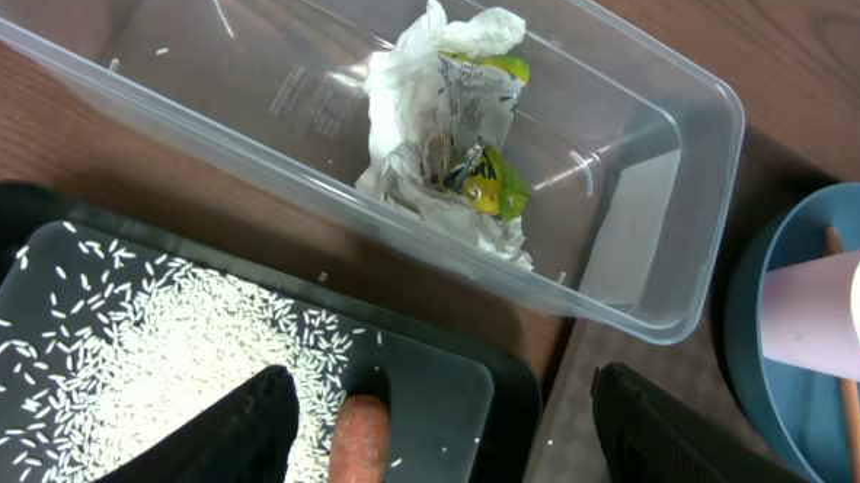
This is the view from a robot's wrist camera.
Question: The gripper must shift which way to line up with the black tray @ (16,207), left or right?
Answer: left

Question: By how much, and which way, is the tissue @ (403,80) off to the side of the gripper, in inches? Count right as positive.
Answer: -0.8

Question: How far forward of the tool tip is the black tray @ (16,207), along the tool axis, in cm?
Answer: 11.8

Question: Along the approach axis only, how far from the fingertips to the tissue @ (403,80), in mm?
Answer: 186

